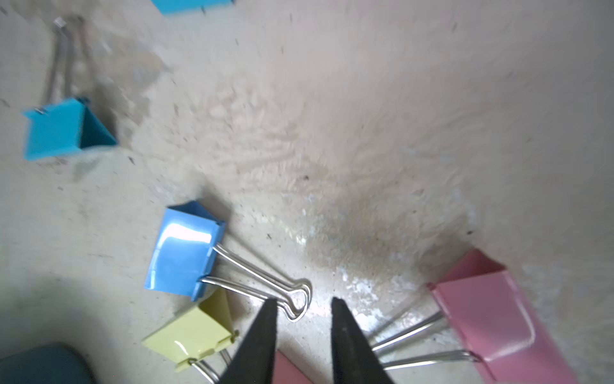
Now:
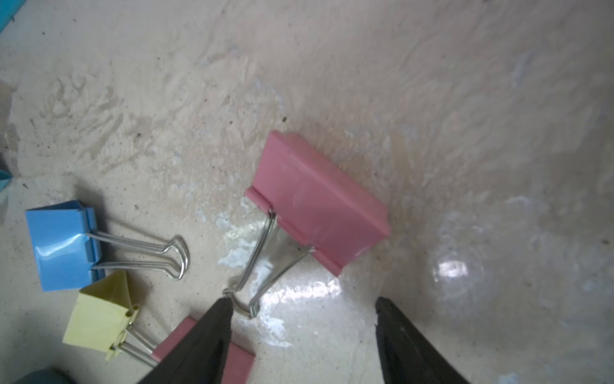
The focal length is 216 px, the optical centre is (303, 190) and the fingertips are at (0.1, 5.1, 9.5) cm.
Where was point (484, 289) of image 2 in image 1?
out of view
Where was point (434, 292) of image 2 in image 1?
out of view
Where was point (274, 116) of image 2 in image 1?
[460, 226]
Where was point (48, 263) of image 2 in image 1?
[165, 261]
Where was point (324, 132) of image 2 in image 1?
[502, 258]
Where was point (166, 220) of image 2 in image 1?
[299, 261]
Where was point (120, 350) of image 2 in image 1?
[195, 366]
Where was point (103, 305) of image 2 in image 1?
[210, 325]
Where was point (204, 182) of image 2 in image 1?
[360, 247]
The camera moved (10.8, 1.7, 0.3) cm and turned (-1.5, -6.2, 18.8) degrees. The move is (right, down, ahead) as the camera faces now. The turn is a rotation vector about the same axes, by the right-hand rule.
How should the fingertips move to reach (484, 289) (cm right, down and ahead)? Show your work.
Match in image 1: out of view, so can't triangulate
Estimated depth: about 8.7 cm
Right of the camera: about 7.3 cm
Down from the camera: about 3.7 cm
From the fingertips = (right, down, depth) - fingertips = (7.3, 3.7, 8.7) - (0.1, 5.1, 9.5) = (7.2, -1.4, -0.8) cm
Is that point where the fingertips would close? no
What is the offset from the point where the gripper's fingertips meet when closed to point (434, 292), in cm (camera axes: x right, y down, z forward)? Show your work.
Match in image 1: out of view, so can't triangulate
Estimated depth: about 9.2 cm
Right of the camera: about 5.7 cm
Down from the camera: about 4.1 cm
From the fingertips = (right, down, depth) - fingertips = (5.7, 4.1, 9.2) - (0.1, 5.1, 9.5) = (5.6, -1.0, -0.3) cm
Is that point where the fingertips would close? no
